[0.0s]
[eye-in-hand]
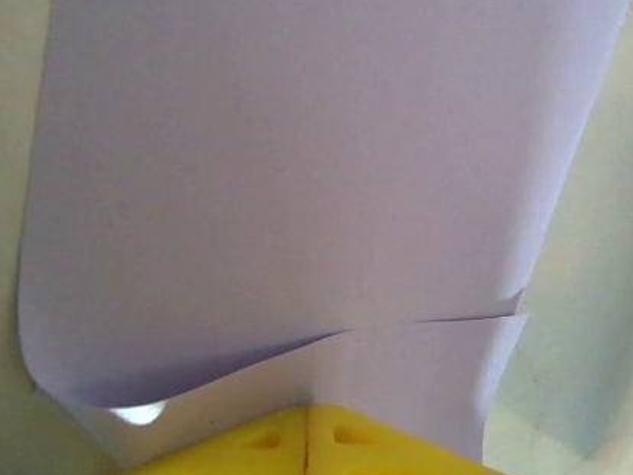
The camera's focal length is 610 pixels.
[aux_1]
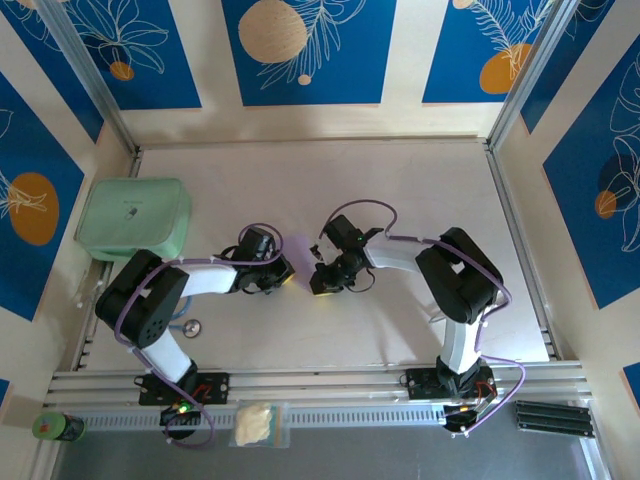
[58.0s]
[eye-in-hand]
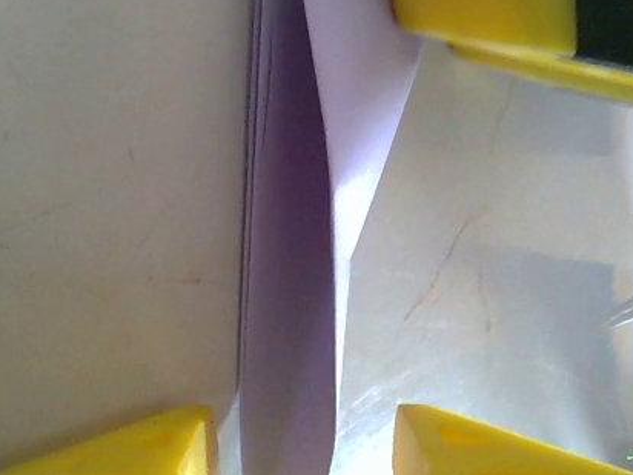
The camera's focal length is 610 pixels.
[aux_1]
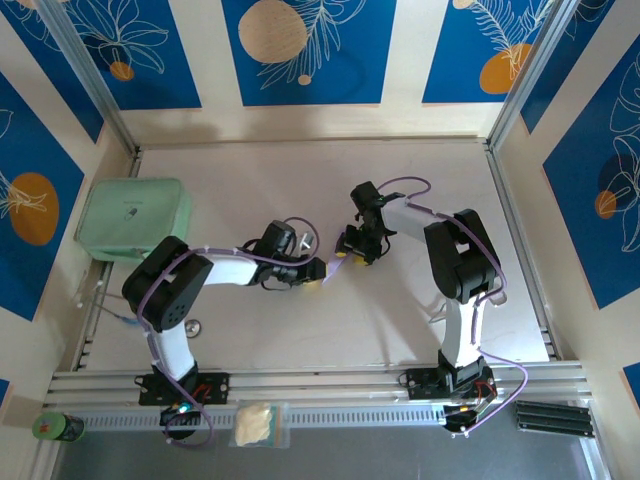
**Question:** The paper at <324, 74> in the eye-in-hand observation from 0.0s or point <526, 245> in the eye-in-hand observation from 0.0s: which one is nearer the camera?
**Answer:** paper at <324, 74> in the eye-in-hand observation from 0.0s

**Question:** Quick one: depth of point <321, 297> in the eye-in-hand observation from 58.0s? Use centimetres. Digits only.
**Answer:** 11.6

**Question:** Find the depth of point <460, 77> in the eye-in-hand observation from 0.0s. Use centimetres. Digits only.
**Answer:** 8.9

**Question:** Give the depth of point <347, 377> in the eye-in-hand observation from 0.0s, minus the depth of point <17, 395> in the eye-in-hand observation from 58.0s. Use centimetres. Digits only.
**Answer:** 2.2

